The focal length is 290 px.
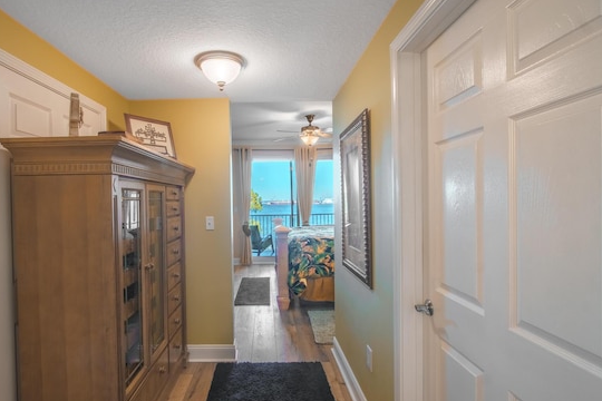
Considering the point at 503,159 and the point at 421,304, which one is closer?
the point at 503,159

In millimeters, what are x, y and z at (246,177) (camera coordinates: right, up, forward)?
(-1194, 486, 6310)

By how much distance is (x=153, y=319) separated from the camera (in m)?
1.84

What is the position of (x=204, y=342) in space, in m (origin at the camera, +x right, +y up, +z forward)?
(-0.88, -1.29, 2.57)

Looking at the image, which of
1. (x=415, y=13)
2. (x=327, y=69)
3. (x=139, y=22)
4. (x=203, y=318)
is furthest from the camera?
(x=203, y=318)

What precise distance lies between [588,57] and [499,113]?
0.78 feet

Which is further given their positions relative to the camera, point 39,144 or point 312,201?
point 312,201

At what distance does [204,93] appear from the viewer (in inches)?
97.5

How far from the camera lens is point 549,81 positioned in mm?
772

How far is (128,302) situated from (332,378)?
5.51ft

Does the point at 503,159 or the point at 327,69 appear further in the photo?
the point at 327,69

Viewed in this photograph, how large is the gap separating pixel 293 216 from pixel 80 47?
536cm

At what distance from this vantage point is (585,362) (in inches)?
26.8

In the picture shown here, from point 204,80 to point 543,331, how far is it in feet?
7.68

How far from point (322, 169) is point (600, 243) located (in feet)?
21.9

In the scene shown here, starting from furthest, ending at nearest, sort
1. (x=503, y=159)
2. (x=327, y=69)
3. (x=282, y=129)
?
1. (x=282, y=129)
2. (x=327, y=69)
3. (x=503, y=159)

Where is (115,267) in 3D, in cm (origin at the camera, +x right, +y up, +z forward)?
(-90, -33, 135)

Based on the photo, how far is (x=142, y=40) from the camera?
1.63 metres

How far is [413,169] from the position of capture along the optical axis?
136cm

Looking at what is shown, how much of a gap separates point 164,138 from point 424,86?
202 cm

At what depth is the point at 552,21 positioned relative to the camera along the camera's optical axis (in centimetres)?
77

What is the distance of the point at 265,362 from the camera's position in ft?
8.24

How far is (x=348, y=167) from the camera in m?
2.16
